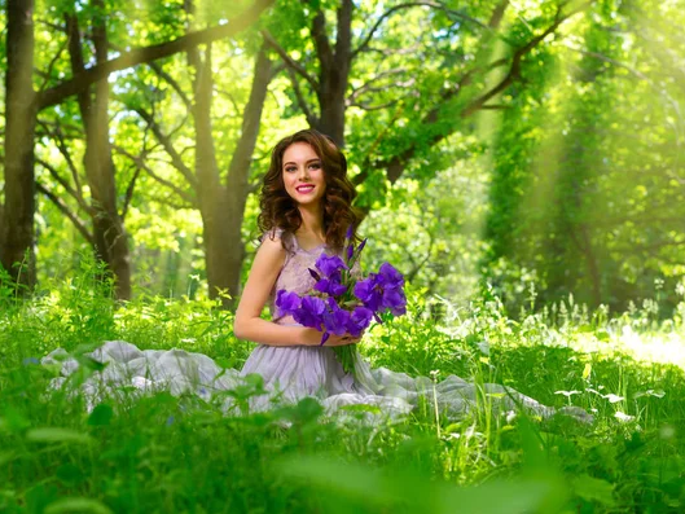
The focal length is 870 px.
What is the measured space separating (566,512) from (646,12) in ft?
57.4

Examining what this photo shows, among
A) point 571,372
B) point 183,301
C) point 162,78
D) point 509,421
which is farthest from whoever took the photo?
point 162,78

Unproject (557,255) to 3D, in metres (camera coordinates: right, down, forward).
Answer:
(6.45, -0.04, 26.08)

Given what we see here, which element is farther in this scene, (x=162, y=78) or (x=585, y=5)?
(x=162, y=78)

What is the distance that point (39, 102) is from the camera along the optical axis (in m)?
11.0

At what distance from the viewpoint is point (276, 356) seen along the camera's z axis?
4.61 m

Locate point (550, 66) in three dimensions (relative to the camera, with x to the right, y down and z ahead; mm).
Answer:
(3604, -3291, 15031)

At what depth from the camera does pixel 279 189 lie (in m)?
5.02

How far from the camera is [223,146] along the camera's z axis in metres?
21.1

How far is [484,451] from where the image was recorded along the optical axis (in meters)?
3.19

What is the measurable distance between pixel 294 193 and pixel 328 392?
1119 millimetres

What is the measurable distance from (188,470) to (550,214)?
23188 millimetres

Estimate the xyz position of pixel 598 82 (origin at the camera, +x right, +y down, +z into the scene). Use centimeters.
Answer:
(697, -476, 2367)

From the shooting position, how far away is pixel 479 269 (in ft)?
95.8

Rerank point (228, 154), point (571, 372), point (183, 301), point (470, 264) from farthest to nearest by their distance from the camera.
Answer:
1. point (470, 264)
2. point (228, 154)
3. point (183, 301)
4. point (571, 372)

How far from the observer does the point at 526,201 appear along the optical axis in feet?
82.8

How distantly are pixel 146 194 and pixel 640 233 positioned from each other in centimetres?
1438

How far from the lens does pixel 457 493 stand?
1246 mm

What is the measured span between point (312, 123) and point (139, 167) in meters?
3.96

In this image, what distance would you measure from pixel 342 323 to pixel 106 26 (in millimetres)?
9938

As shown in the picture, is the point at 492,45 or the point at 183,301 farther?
the point at 492,45

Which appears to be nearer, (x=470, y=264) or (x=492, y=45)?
(x=492, y=45)

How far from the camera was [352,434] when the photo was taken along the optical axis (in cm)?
292
